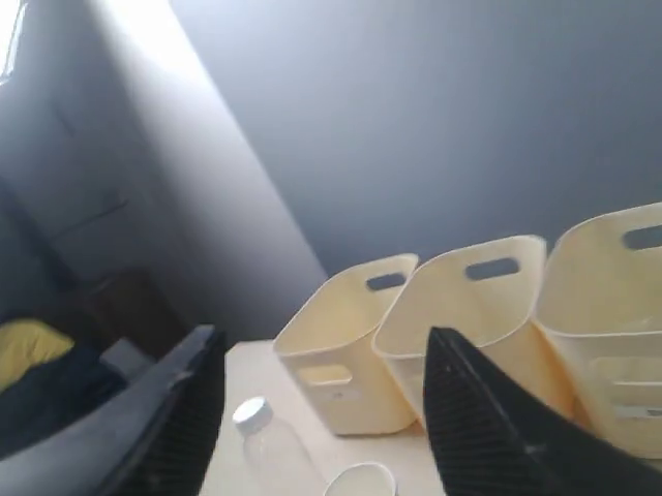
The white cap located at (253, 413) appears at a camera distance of 51.3 centimetres.
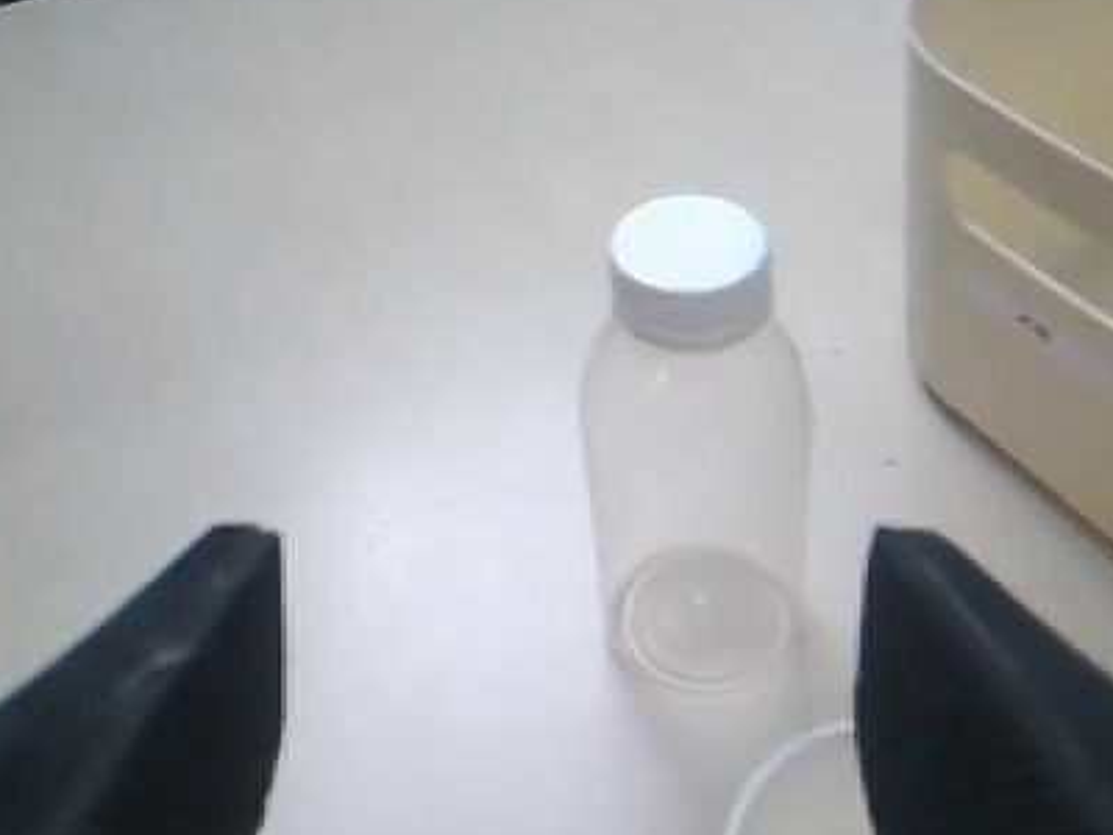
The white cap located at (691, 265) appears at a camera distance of 31.6 centimetres.
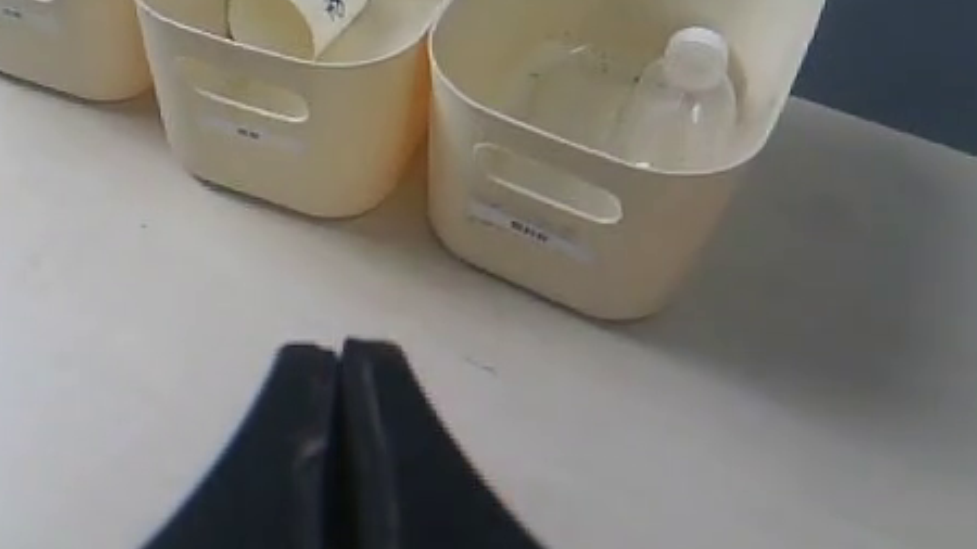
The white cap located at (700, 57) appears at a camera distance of 61.9 centimetres.
